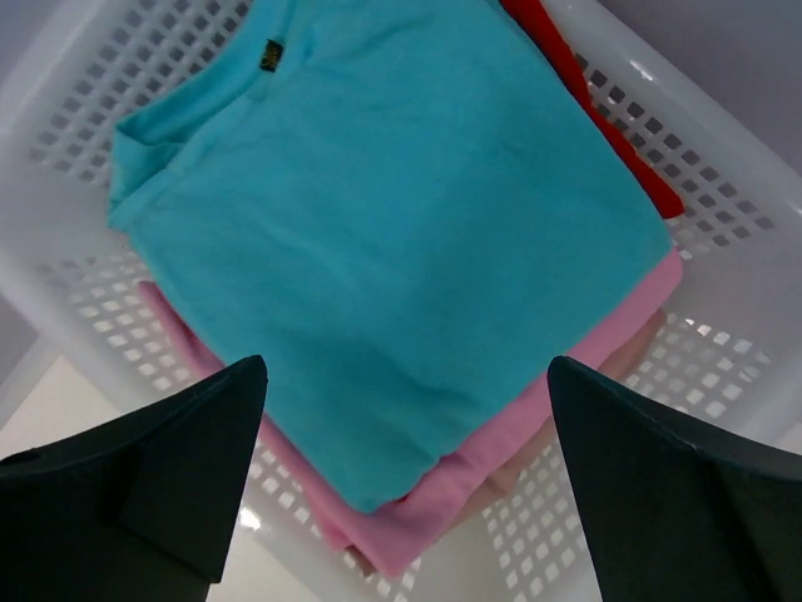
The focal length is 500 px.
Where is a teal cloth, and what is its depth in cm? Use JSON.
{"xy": [394, 216], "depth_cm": 23.2}
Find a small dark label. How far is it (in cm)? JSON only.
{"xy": [273, 49], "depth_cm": 25.4}
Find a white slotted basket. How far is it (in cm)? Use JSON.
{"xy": [724, 363], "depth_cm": 23.0}
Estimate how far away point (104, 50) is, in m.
0.226
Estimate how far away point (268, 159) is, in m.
0.240
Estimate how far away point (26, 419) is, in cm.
35.1
